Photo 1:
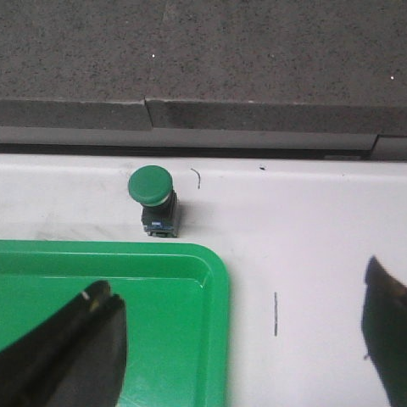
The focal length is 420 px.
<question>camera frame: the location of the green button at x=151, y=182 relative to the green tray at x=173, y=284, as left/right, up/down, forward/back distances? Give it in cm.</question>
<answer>Left by 1.5 cm / up by 9.2 cm / back by 2.9 cm.</answer>
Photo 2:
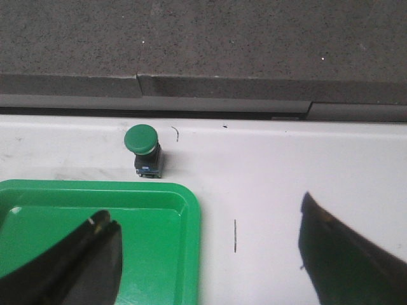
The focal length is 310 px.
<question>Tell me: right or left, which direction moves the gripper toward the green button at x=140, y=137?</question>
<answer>Left.</answer>
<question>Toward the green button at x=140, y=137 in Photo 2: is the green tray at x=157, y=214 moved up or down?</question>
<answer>Up.</answer>
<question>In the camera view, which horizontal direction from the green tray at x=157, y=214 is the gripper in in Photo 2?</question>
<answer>Right.</answer>
